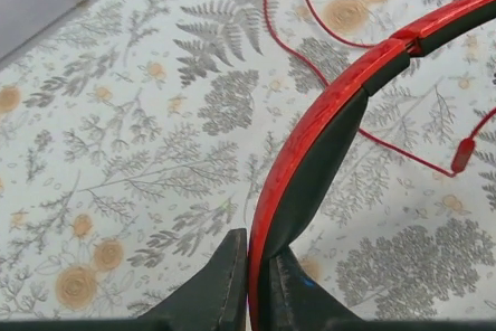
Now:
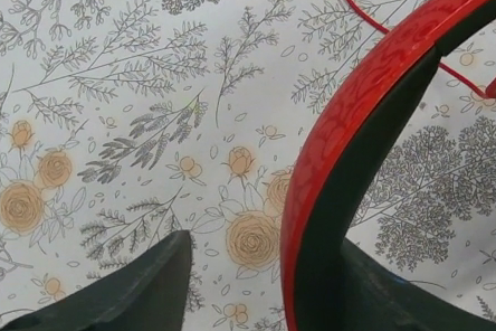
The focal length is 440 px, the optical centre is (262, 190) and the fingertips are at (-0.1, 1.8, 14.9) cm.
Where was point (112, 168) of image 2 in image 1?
[157, 255]
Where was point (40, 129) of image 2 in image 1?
[98, 221]
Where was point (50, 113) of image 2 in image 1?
[107, 209]
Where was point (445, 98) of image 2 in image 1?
[423, 203]
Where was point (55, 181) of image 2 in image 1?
[107, 265]
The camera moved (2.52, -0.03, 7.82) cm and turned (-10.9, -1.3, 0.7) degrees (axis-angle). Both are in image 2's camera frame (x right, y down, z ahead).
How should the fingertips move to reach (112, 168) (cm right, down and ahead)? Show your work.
Same point in image 1: (157, 255)
Lens distortion: small
Corrected for the turn = (157, 255) rotated by (10.9, 1.3, -0.7) degrees = (169, 172)
Disparity in x = 169 - 112 = 57 px
Pixels from centre = 169 - 262 = -93 px
Depth = (focal length * move right - pixels from centre * move ahead) / disparity = (440 * 2.52 - (-93) * 7.82) / 57 = (1108.8 - (-727.26)) / 57 = 1836.06 / 57 = 32.2 cm
Right of the camera = (x - centre x) * depth / focal length = (112 - 262) * 32.2 / 440 = -11.0 cm
Down from the camera = (y - centre y) * depth / focal length = (168 - 190) * 32.2 / 440 = -1.6 cm
From the fingertips = (right, down, depth) - fingertips = (-11.0, -1.6, 32.2) - (-0.1, 1.8, 14.9) = (-10.9, -3.4, 17.3) cm
Would the fingertips close on that exact spot? no
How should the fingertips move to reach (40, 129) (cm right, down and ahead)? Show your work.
Same point in image 1: (98, 221)
Lens distortion: small
Corrected for the turn = (98, 221) rotated by (10.9, 1.3, -0.7) degrees = (109, 139)
Disparity in x = 109 - 40 = 69 px
Pixels from centre = 109 - 262 = -153 px
Depth = (focal length * move right - pixels from centre * move ahead) / disparity = (440 * 2.52 - (-153) * 7.82) / 69 = (1108.8 - (-1196.46)) / 69 = 2305.26 / 69 = 33.4 cm
Right of the camera ≈ -17.0 cm
Down from the camera ≈ -4.7 cm
From the fingertips = (right, down, depth) - fingertips = (-17.0, -4.7, 33.4) - (-0.1, 1.8, 14.9) = (-16.9, -6.5, 18.5) cm
Would the fingertips close on that exact spot? no
